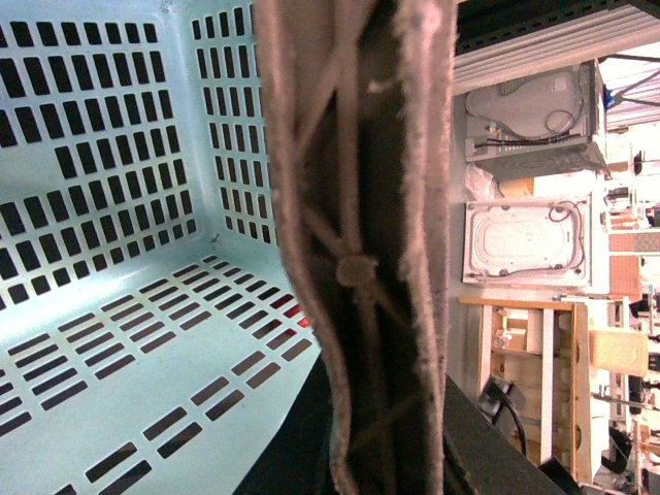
Okay, the spot at column 98, row 329 versus the spot at column 140, row 449: which one's closer to the camera?
=> the spot at column 140, row 449
Length of the straight line joining the spot at column 88, row 152 and the spot at column 6, row 248? No need to be exact.
=> 81 mm
Is the distance from the camera to the spot at column 32, row 409 greater than the distance to the spot at column 135, row 180? Reply YES or NO.
=> NO
